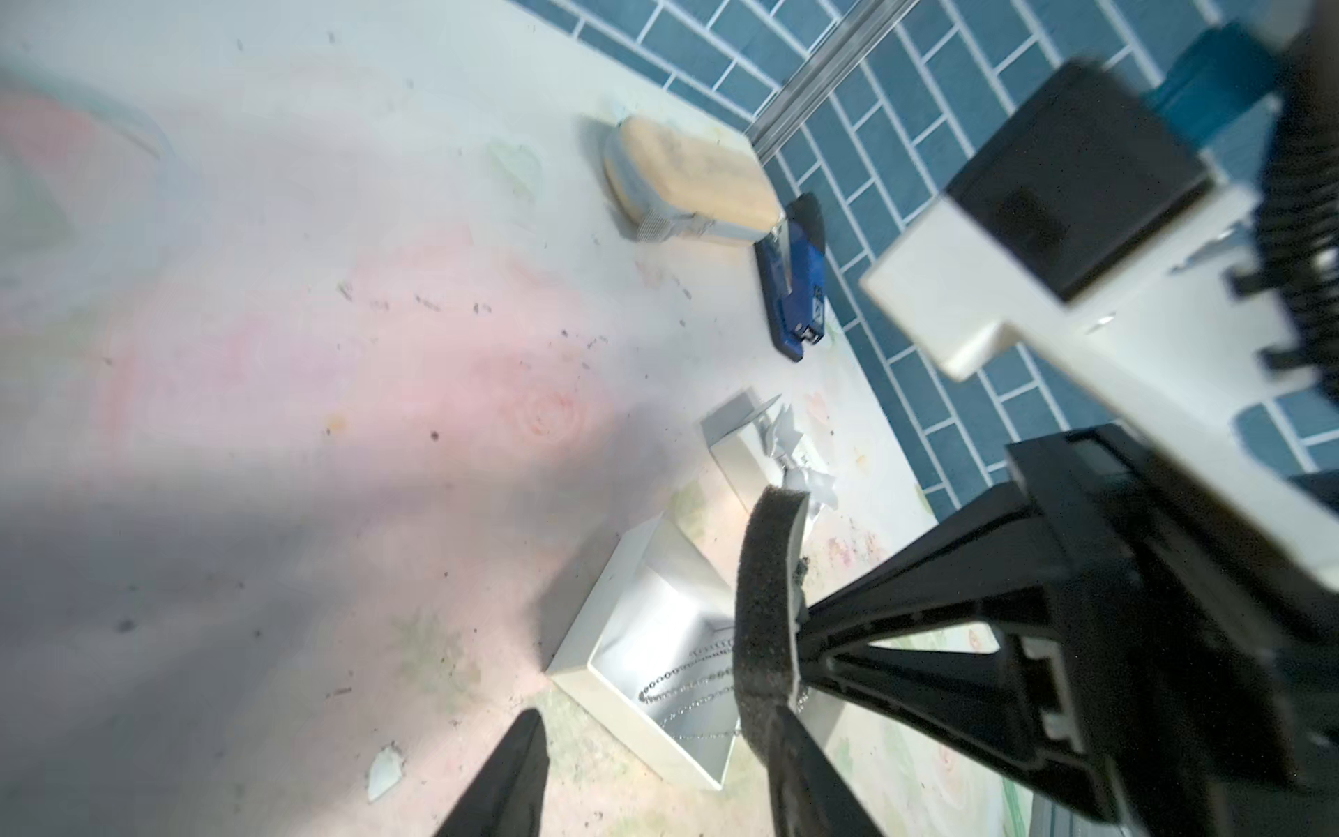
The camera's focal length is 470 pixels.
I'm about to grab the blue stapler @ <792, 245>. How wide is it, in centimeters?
5.7
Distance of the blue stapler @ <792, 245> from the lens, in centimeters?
42.5
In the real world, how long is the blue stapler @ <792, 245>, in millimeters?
145
